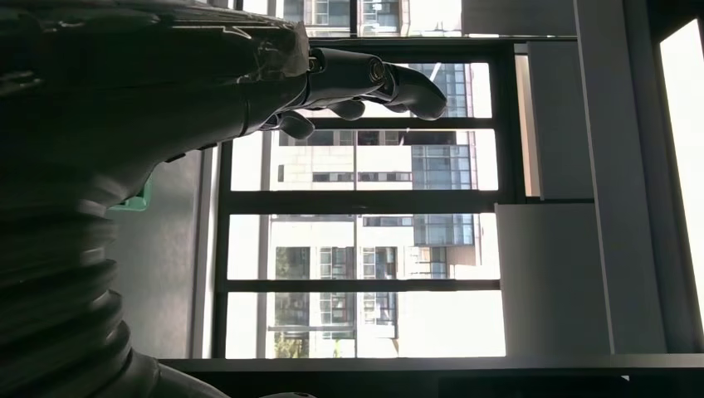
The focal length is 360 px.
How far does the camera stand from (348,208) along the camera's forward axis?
2.014 meters

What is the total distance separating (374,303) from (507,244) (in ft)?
2.525

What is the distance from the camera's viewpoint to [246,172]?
209.7cm

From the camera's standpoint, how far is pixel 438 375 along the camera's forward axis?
0.991ft

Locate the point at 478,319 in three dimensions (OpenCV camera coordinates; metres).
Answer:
(0.671, 0.630, 1.917)

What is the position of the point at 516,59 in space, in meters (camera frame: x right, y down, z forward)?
(0.941, -0.832, 2.050)

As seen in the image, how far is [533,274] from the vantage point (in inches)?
71.14

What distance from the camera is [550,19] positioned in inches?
77.51

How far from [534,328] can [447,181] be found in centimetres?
87.8

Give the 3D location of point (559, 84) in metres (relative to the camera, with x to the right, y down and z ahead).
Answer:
(1.120, -0.645, 1.934)

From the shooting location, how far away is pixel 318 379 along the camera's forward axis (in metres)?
0.304

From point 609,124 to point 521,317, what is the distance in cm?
108.0

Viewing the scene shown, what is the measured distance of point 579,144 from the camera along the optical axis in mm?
1884

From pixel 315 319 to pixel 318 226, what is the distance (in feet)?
1.690

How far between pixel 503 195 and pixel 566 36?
94.8 centimetres

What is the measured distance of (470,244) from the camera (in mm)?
1993

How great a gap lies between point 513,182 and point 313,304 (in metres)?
1.298

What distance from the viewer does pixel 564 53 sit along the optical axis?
1960 millimetres
